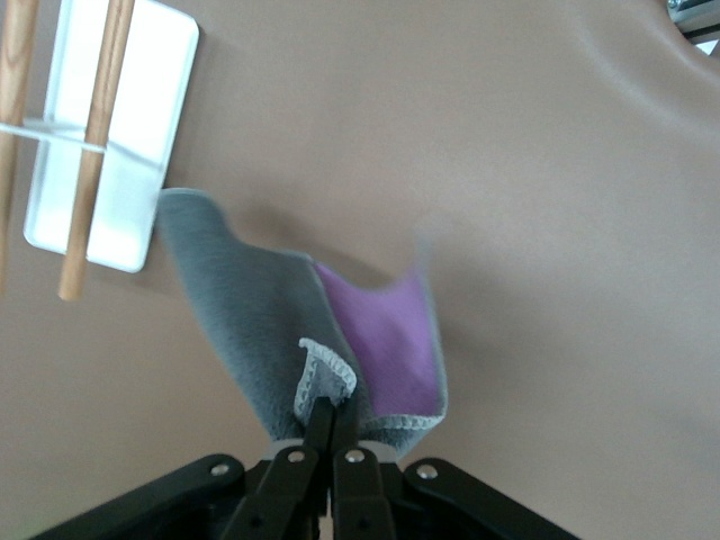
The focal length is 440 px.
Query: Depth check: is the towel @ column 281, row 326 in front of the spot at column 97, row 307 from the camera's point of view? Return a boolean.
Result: True
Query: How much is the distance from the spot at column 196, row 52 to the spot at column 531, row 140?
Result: Approx. 33.8 centimetres
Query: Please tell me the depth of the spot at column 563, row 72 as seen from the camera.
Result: Approx. 44.0 centimetres
